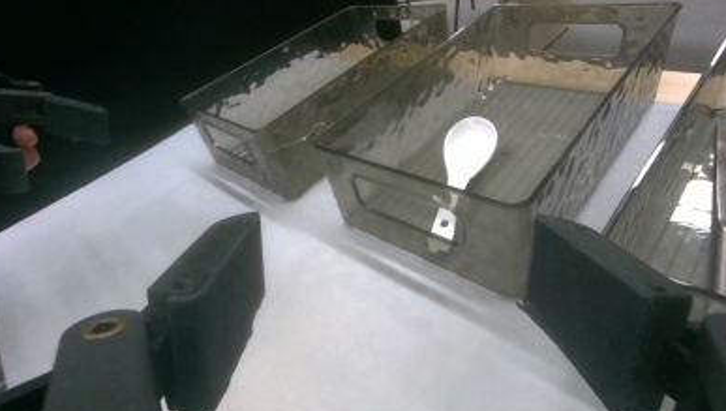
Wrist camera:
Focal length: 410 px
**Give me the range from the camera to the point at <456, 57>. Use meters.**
0.38 m.

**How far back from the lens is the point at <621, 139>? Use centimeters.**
31 cm.

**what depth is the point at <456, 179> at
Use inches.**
12 in.

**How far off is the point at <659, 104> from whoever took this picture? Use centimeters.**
35 cm.

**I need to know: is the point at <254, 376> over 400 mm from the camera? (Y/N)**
N.

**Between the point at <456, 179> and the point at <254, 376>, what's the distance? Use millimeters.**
195 mm.

